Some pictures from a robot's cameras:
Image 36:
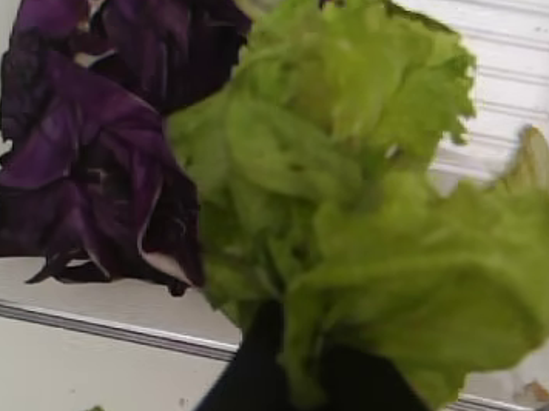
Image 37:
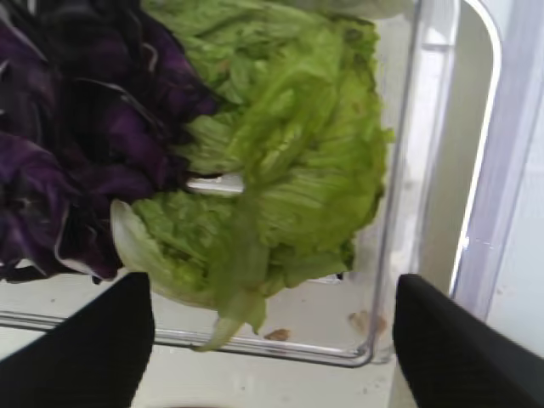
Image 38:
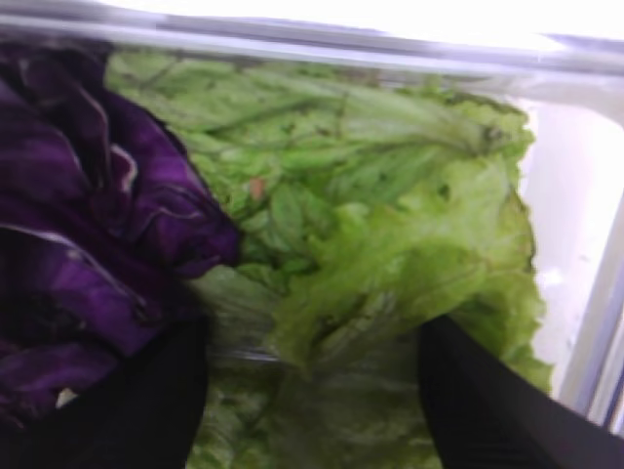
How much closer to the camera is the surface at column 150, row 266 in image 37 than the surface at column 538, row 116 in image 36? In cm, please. 6.6 centimetres
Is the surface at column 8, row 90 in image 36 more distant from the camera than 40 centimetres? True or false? false
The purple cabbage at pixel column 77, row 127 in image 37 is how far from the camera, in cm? 16.3 centimetres
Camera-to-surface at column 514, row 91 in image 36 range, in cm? 24.3 centimetres
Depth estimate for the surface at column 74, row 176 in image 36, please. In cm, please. 24.3 centimetres
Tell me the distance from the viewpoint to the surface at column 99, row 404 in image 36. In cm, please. 28.1 centimetres
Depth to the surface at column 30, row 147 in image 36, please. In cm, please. 24.1 centimetres
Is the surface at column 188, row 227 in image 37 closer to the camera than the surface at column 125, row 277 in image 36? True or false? true
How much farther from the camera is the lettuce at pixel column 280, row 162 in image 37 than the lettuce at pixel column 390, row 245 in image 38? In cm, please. 7.8 centimetres
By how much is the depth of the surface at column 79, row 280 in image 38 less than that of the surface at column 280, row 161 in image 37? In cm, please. 5.5 centimetres
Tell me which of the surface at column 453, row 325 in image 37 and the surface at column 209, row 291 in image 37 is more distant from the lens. the surface at column 209, row 291 in image 37
